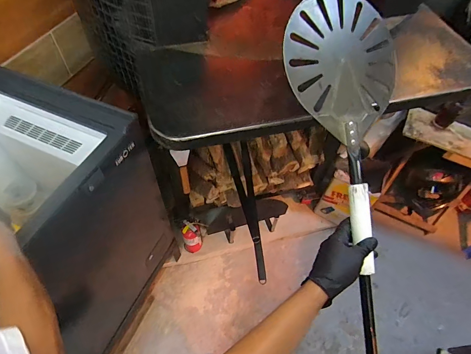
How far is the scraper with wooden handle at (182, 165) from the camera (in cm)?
113.9
